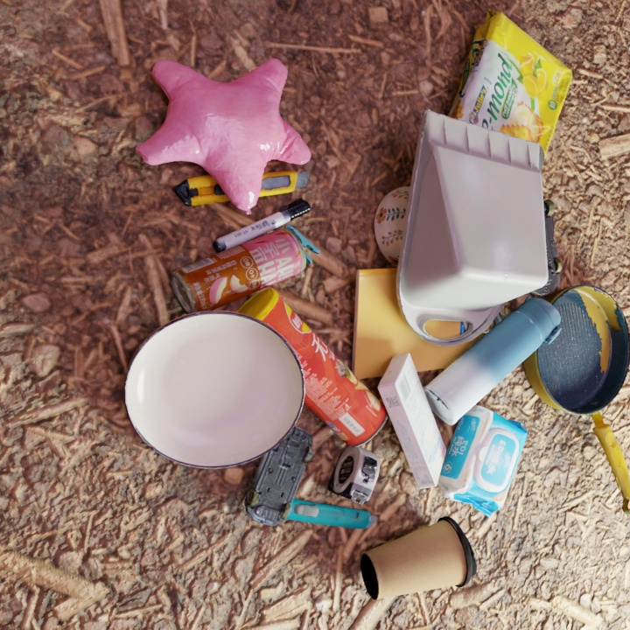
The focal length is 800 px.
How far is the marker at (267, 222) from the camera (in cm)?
95.7
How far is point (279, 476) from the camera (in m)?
0.939
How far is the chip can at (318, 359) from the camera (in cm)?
96.3
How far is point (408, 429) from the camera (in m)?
1.020
